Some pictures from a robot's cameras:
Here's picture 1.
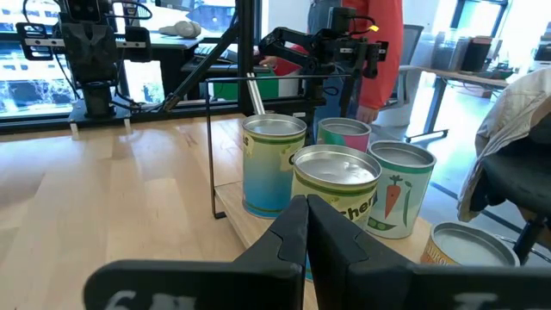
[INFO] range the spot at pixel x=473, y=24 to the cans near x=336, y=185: 336.6 cm
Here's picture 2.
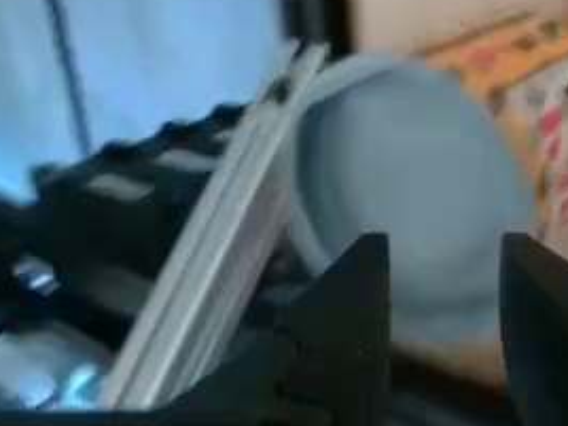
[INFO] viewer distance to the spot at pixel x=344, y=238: 16.5 cm
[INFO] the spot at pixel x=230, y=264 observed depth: 22.2 cm
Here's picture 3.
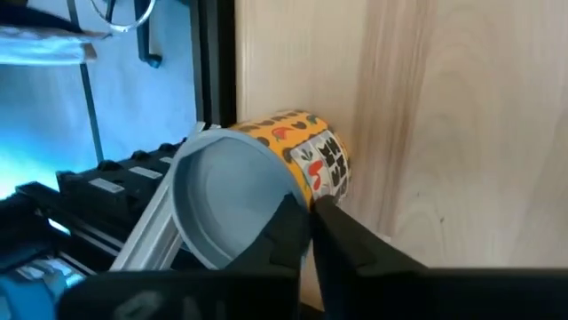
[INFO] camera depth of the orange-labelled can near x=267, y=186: 10.5 cm
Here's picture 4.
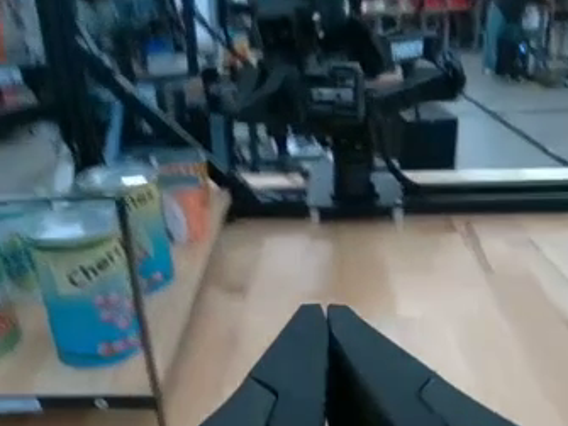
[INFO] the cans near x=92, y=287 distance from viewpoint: 35.3 cm
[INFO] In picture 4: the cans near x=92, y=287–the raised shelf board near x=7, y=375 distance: 9.4 cm
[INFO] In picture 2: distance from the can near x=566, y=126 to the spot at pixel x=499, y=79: 2.1 cm
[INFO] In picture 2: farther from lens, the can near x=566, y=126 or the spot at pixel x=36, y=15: the spot at pixel x=36, y=15
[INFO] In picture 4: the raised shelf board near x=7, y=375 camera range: 37.0 cm
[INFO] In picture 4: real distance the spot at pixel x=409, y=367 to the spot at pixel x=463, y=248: 57.9 cm
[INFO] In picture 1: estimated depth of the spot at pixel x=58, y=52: 47.7 cm
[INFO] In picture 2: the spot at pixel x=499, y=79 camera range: 13.6 cm
